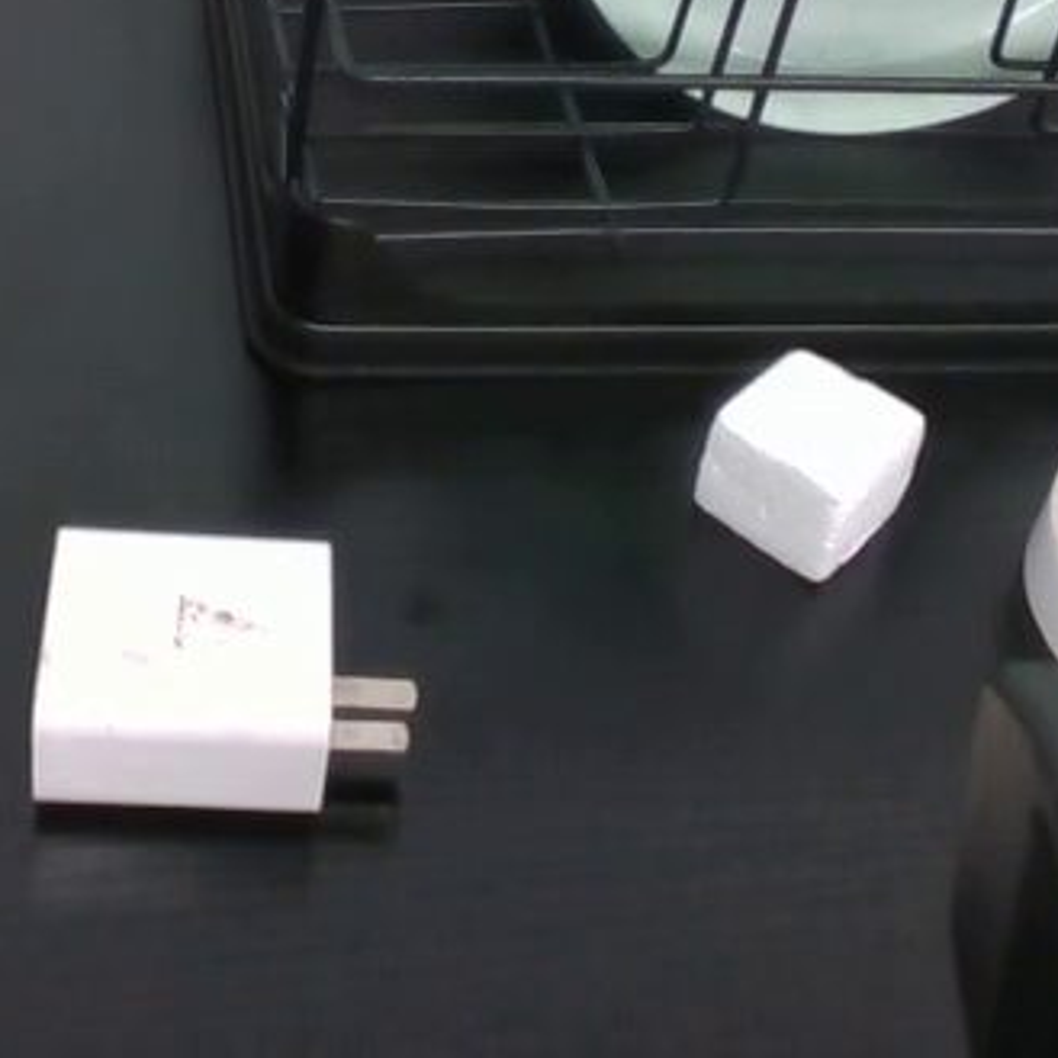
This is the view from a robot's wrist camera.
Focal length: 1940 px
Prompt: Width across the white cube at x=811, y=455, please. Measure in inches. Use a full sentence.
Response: The white cube at x=811, y=455 has a width of 1.7 in.

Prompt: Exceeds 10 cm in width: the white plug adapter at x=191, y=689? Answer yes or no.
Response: no

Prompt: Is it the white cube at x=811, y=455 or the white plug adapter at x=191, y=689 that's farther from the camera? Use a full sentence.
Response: Comparing the white cube at x=811, y=455 with the white plug adapter at x=191, y=689, the object at greater depth is the white cube.

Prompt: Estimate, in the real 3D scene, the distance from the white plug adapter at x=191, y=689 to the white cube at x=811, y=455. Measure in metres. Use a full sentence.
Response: Between the white plug adapter at x=191, y=689 and the white cube at x=811, y=455, the distance is 0.146 m.

